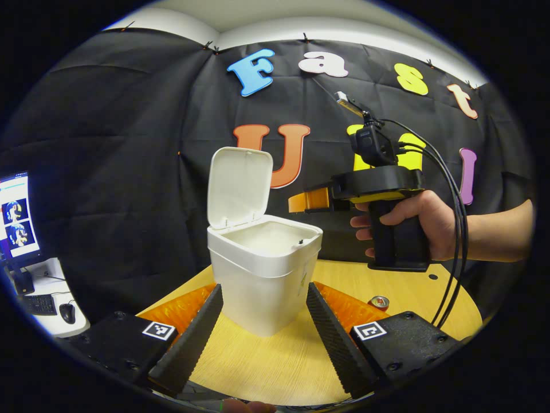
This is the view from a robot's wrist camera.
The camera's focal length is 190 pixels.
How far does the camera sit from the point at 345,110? 593 mm.
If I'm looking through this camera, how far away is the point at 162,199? 682 mm.
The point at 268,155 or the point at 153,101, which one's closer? The point at 268,155.
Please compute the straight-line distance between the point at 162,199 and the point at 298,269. 671 mm.
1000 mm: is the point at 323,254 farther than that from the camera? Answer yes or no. No.
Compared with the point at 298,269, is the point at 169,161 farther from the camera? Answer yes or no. Yes.
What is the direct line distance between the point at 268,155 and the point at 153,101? 633 mm.
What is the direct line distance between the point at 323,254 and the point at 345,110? 680 mm.
